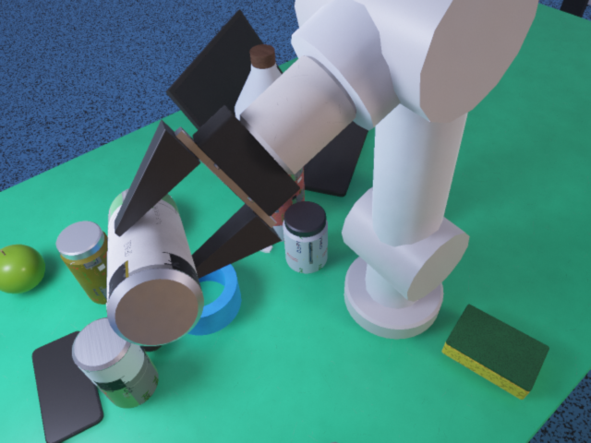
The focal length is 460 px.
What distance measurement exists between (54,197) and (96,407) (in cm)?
43.3

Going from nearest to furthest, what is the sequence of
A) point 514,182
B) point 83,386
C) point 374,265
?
point 374,265, point 83,386, point 514,182

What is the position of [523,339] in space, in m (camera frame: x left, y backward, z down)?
(-0.292, -0.589, 0.151)

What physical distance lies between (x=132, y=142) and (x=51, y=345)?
0.453 meters

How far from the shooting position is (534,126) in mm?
923

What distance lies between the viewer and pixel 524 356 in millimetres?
574

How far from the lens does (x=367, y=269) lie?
0.621 m

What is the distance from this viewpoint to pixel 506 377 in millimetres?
559

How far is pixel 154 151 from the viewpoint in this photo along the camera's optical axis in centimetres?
27.3

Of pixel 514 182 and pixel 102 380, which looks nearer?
pixel 102 380

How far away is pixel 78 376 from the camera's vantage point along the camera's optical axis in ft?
1.990

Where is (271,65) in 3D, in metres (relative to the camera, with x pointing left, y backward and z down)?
(0.028, -0.553, -0.188)

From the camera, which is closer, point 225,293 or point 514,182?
point 225,293

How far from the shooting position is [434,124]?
0.381 m

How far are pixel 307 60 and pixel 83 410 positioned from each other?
1.716 ft

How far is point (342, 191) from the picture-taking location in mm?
808

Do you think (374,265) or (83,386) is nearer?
(374,265)

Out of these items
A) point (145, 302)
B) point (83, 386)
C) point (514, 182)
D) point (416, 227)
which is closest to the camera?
point (145, 302)

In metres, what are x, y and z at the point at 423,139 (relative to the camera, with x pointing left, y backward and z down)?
(-0.110, -0.395, -0.070)

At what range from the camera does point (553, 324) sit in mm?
636

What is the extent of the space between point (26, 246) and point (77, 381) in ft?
0.749

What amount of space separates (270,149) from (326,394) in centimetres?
40.6

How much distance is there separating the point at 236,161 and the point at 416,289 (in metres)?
0.328
